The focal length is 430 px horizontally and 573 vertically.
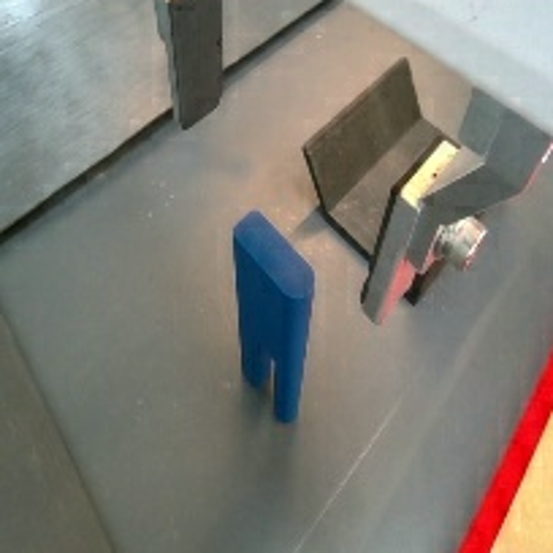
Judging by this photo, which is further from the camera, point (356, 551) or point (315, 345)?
point (315, 345)

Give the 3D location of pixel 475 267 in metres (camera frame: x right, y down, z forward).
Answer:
(0.139, -0.005, 0.304)

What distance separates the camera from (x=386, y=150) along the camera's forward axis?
0.341 m

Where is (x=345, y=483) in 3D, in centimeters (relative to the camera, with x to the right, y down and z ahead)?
(3.8, 8.5, 23.5)

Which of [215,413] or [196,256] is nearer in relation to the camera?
[215,413]

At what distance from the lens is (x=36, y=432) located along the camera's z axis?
22.2 cm

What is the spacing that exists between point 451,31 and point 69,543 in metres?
0.217

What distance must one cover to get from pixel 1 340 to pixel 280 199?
0.659ft

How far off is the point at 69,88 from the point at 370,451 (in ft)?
0.935

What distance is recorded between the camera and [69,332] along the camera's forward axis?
0.268 meters

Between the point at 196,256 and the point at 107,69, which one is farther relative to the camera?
the point at 107,69

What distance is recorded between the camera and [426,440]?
0.248m

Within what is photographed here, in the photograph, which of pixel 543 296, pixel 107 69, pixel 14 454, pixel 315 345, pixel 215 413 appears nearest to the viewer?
pixel 14 454

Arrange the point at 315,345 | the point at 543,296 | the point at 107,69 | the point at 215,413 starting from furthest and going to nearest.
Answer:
the point at 107,69
the point at 543,296
the point at 315,345
the point at 215,413

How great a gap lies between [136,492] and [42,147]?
201 millimetres

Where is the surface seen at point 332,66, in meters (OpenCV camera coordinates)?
(0.052, -0.149, 0.402)

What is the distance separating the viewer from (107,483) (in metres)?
0.228

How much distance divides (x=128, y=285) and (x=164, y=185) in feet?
0.239

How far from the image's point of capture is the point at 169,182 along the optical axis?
1.079 feet

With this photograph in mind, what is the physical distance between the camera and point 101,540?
0.676 ft

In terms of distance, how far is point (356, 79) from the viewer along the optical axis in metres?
0.394

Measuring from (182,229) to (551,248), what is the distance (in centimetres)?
26.6

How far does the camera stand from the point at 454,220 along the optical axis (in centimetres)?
9.8
